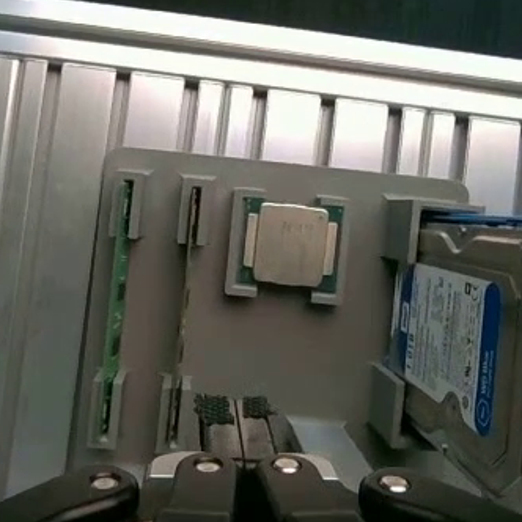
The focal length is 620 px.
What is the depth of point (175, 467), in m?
0.11
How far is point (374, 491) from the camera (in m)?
0.10
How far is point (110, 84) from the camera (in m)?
0.36
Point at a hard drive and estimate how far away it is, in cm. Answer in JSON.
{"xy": [475, 299], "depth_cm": 25.0}
